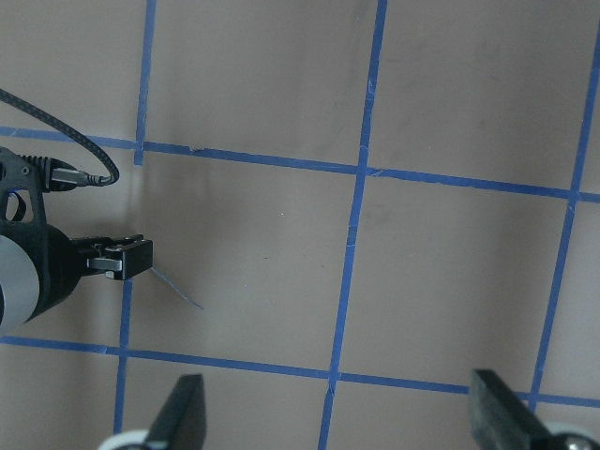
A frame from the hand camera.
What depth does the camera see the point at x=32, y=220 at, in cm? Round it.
Looks like 33 cm.
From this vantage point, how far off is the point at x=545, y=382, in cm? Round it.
That's 51 cm.
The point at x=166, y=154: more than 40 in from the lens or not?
no
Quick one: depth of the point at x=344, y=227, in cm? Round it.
Its depth is about 49 cm.
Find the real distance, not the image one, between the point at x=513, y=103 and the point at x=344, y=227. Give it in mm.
226 mm or so.
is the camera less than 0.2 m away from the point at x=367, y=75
no
